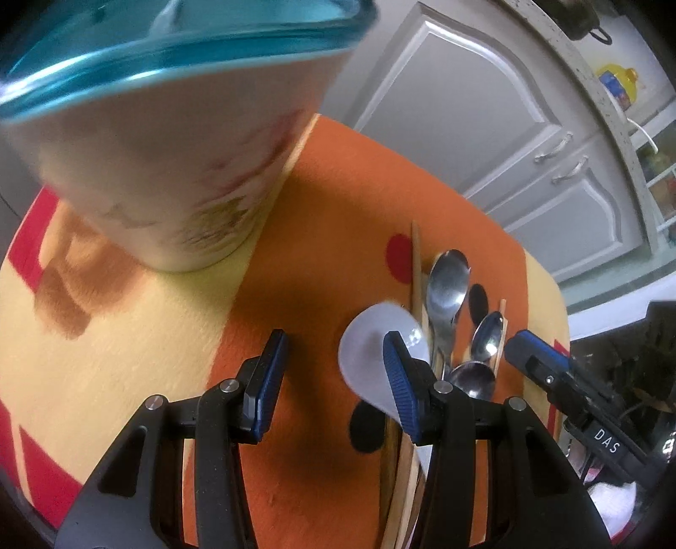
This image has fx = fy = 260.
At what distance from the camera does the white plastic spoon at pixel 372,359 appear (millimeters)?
127
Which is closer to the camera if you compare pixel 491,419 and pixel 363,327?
pixel 491,419
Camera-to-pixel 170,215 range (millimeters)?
62
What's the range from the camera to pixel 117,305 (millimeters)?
97
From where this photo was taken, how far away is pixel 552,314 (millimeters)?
244
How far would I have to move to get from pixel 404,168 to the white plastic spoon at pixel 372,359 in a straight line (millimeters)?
159
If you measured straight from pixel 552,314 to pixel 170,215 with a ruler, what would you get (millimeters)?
379
